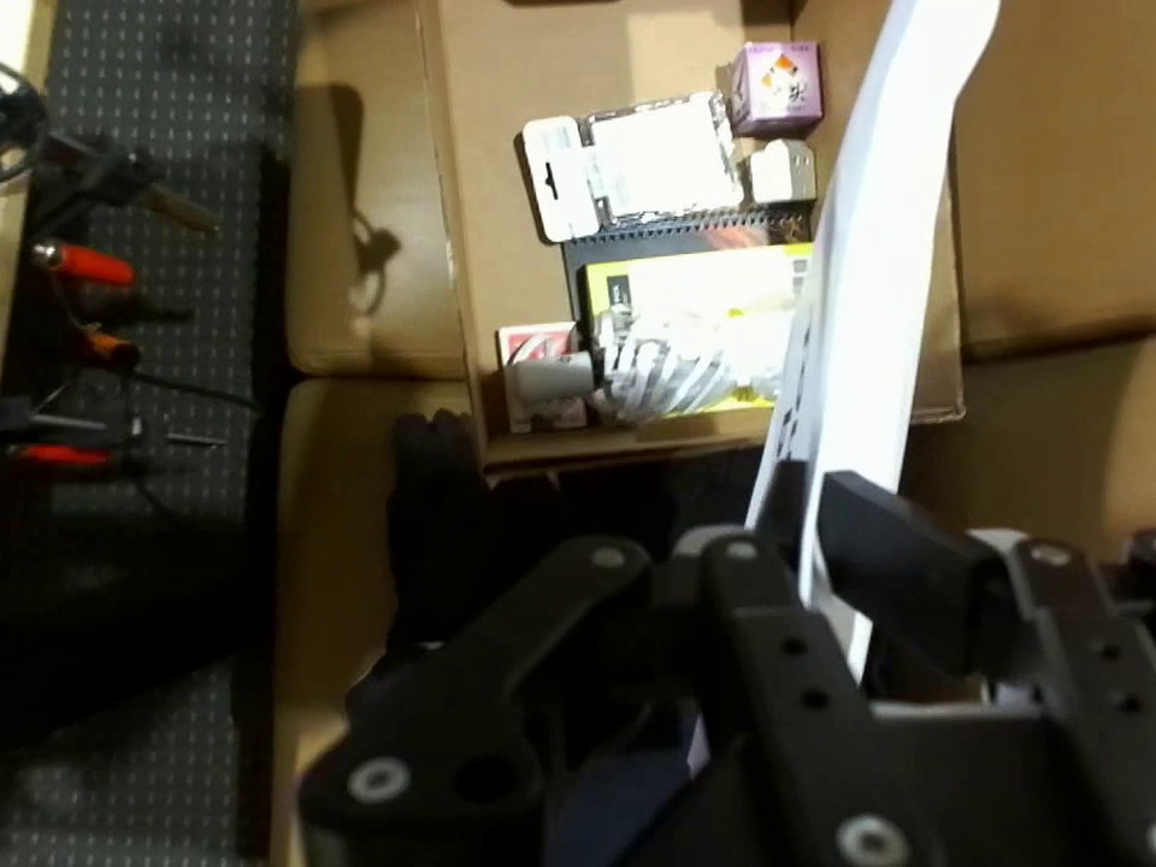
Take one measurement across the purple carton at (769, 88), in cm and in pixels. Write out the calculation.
True span ≈ 7.2 cm
Edges: (731, 89), (818, 87)
Apparent span = sqrt((818 - 731)^2 + (89 - 87)^2) = 87 px
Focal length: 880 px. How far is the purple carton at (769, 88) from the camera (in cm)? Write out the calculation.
Distance from the camera = focal length * true span / apparent span = 880 * 7.2 / 87 = 72.8 cm
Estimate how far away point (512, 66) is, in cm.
77.1
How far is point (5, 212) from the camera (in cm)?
49.6
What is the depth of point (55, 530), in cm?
122.5
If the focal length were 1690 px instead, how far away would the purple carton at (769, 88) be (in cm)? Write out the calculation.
Distance from the camera = focal length * true span / apparent span = 1690 * 7.2 / 87 = 139.9 cm
